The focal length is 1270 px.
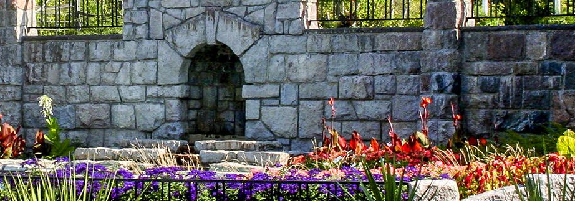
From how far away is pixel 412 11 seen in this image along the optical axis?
29748 millimetres

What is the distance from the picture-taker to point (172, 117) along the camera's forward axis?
19.6 m

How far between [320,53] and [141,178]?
24.3ft

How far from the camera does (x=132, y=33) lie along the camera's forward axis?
19768mm

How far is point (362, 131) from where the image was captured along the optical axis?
18409 millimetres

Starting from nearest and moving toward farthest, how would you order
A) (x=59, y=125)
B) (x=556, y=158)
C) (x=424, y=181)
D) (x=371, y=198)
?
(x=371, y=198) < (x=424, y=181) < (x=556, y=158) < (x=59, y=125)

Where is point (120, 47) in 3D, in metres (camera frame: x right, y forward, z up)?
(-2.62, 19.87, 0.84)

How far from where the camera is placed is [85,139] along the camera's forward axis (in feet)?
66.4

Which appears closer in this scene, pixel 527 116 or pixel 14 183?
pixel 14 183

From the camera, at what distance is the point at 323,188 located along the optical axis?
1197 centimetres

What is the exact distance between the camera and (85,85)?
20190 millimetres

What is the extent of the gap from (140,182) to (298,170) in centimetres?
295

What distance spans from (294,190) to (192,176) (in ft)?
5.22

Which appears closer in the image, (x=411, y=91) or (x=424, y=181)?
(x=424, y=181)

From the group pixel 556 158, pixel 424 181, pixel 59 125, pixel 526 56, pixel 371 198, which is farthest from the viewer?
pixel 59 125

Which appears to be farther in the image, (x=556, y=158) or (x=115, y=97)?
(x=115, y=97)

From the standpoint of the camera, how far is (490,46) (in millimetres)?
17486

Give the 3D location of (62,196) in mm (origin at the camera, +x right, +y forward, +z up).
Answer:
(-1177, 6585, -504)

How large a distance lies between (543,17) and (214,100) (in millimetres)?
5466

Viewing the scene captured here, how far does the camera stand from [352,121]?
18478 mm

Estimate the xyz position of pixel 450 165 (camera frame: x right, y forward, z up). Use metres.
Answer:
(1.87, 14.84, -0.76)

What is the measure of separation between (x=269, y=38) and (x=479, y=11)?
3855 mm

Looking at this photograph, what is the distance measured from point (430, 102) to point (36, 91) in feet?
21.9
